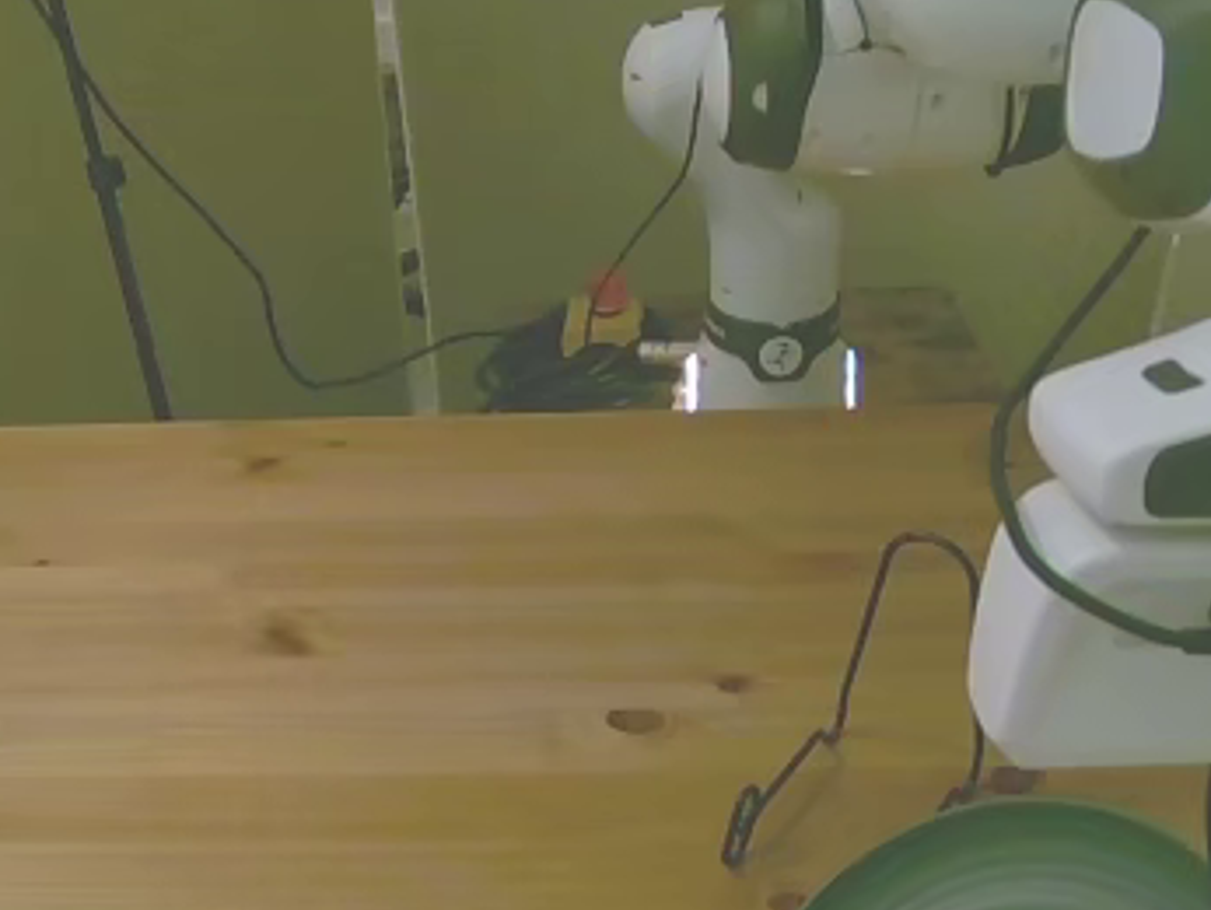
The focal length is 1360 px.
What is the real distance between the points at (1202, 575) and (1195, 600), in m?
0.007
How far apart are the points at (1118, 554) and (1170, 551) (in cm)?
1.3
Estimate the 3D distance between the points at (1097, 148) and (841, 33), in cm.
34.9
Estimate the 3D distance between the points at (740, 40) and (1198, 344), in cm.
43.1
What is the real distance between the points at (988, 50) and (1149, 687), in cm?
32.5
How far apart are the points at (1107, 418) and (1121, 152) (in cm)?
8.7
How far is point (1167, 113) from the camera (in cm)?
35.9
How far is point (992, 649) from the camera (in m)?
0.373
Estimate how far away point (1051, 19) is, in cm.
56.1
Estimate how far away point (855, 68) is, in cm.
72.2
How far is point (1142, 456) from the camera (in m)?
0.329
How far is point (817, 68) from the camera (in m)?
0.727
